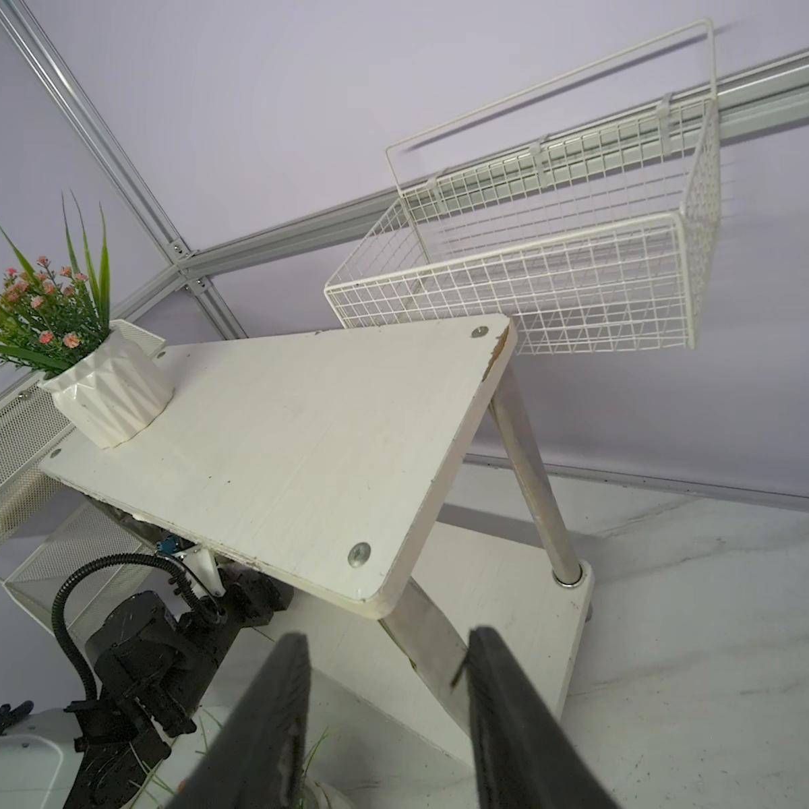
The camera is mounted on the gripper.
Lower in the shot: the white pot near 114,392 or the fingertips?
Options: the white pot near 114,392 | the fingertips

the fingertips

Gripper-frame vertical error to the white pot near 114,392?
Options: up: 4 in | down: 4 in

down: 4 in

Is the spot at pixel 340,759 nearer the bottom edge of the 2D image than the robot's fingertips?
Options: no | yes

yes

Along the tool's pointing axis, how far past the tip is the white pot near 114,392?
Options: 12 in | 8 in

12 in

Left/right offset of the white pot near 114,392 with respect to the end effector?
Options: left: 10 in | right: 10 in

left: 10 in

